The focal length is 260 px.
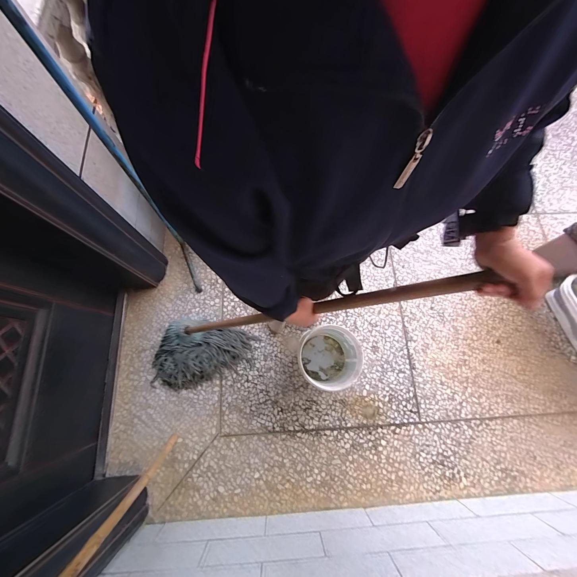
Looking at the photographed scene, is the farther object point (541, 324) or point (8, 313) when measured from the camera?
point (541, 324)

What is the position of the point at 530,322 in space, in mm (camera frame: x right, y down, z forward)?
(1200, 170, 1291)

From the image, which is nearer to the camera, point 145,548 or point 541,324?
point 145,548

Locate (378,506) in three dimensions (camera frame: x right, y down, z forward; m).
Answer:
(0.357, 0.866, 1.034)

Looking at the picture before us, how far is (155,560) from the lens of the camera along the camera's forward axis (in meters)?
0.815

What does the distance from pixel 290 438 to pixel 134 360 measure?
775 millimetres

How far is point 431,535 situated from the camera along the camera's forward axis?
86.1 centimetres

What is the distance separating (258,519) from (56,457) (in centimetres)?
73.6

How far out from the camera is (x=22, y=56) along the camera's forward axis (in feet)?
2.002

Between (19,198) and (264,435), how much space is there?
1.114m

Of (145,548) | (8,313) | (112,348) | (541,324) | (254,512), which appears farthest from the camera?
(541,324)

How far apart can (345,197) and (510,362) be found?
4.886ft

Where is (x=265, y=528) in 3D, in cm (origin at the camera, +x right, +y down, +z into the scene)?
(-8.4, 87.0, 94.5)

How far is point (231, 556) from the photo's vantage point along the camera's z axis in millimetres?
826

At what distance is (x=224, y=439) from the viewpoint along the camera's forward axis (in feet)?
3.640

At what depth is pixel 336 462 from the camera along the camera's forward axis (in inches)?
42.90

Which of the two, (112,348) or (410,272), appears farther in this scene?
(410,272)

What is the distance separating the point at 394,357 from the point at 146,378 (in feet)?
3.729

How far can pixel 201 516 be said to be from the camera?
1024 mm

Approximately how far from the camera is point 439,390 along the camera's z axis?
1.186 m

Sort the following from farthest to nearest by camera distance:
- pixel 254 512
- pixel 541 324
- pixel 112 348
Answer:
1. pixel 541 324
2. pixel 112 348
3. pixel 254 512

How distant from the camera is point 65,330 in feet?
3.039

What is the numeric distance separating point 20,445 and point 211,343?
63.1cm
